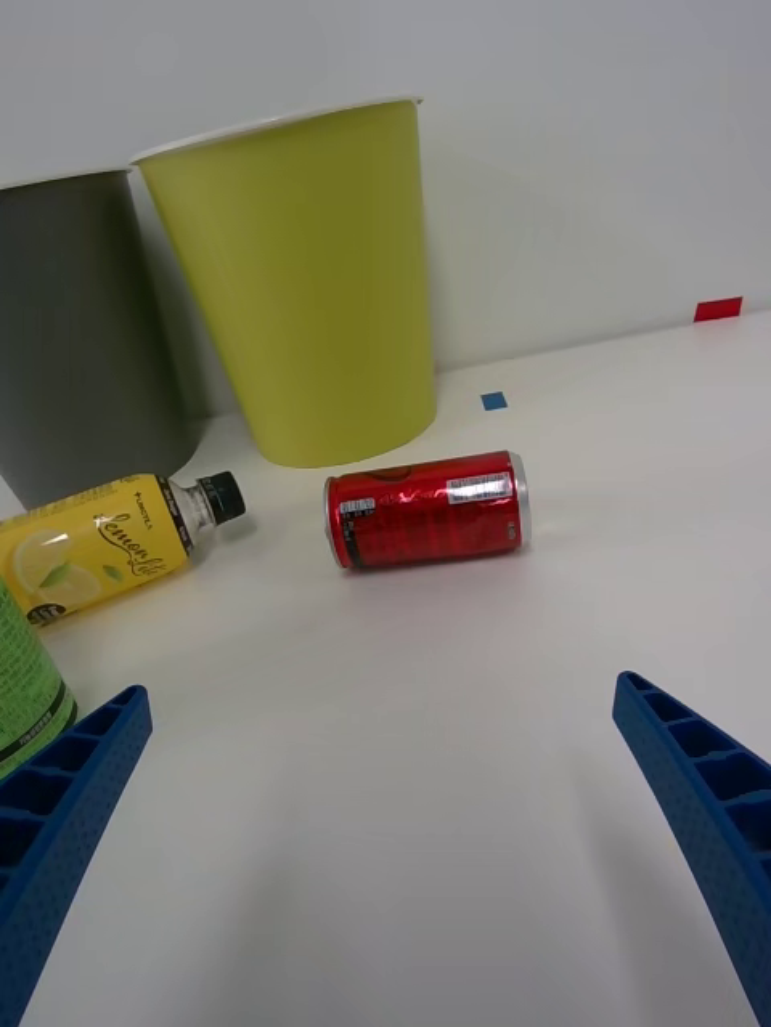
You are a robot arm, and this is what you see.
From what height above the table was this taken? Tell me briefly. The camera is at 20.3 cm.
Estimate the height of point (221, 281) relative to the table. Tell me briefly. It's 14.7 cm up.
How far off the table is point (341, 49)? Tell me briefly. Its height is 27.5 cm.
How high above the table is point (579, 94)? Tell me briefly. It's 21.1 cm up.
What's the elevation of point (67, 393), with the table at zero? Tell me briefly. Its height is 9.5 cm.
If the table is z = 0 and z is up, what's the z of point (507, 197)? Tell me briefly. Its height is 14.6 cm.
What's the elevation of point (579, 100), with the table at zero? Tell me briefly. Its height is 20.7 cm.
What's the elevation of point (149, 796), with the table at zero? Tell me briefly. Its height is 0.0 cm.
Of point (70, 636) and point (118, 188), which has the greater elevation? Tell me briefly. It's point (118, 188).
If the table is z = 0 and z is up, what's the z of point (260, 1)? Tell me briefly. It's 31.4 cm up.
